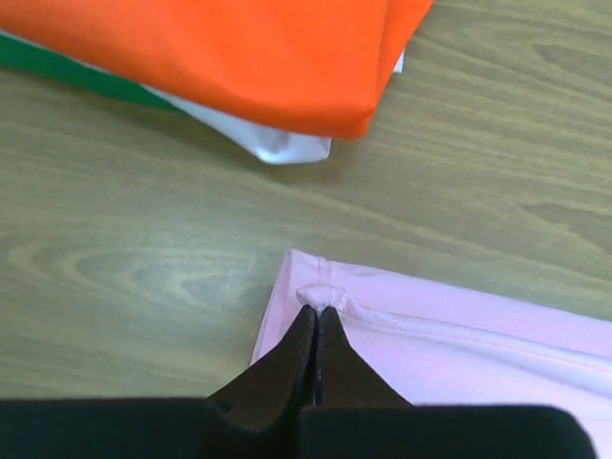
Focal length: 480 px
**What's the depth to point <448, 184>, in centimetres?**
25.2

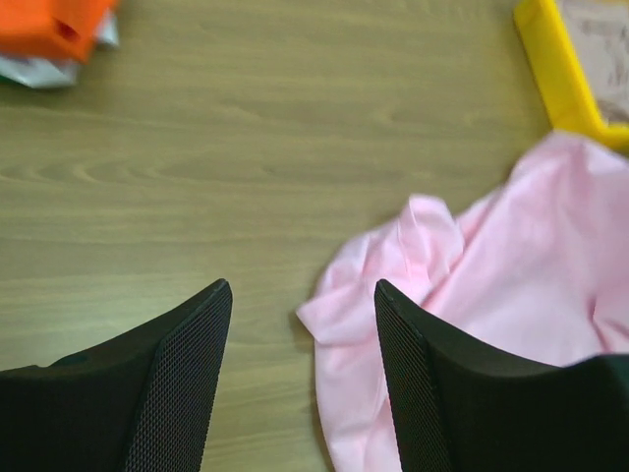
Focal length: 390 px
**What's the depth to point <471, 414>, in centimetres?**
5.6

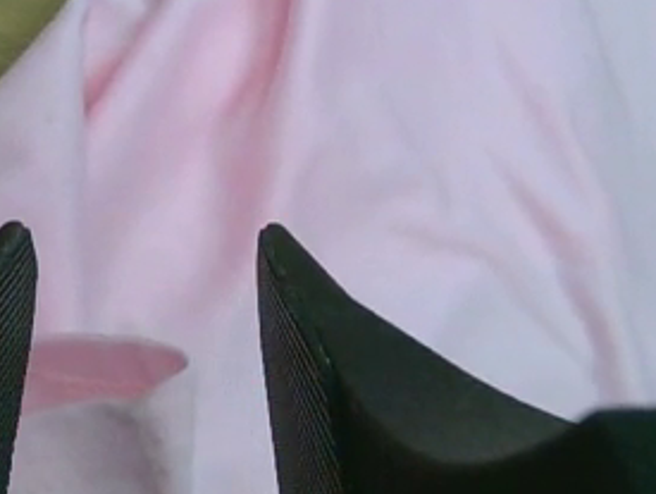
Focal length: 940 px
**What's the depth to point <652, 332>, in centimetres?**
43.2

